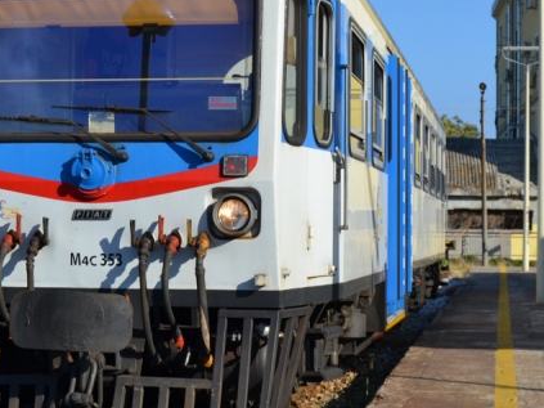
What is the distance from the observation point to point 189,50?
280 inches

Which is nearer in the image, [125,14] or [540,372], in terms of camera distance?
[125,14]

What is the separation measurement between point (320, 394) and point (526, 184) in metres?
23.4

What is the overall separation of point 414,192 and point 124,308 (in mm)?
8048

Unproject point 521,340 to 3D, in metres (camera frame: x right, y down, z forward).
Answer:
(2.97, 1.62, 14.25)

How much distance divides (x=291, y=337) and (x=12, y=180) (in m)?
1.95

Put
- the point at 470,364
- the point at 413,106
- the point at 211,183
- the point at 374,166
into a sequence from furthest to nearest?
the point at 413,106 > the point at 470,364 > the point at 374,166 > the point at 211,183

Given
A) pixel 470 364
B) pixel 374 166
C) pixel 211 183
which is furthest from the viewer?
pixel 470 364

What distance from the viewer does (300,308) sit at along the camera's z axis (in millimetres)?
7473

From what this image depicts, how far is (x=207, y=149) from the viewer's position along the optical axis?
698 centimetres

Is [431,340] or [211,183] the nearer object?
[211,183]

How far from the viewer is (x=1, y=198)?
7261 millimetres

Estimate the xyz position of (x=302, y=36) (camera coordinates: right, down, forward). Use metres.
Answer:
(0.19, -1.03, 7.33)

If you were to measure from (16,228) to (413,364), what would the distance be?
542 centimetres

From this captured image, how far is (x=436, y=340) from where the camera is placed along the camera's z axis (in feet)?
46.4

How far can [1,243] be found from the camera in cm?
715

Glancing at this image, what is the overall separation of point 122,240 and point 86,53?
3.81 feet

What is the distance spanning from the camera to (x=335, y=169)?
7.99 m

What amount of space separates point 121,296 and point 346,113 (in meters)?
2.30

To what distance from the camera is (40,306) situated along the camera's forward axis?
22.4 feet

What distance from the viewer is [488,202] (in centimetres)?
4983

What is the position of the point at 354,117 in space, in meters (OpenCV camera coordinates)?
(0.60, -0.63, 8.68)

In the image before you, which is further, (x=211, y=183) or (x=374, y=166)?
(x=374, y=166)
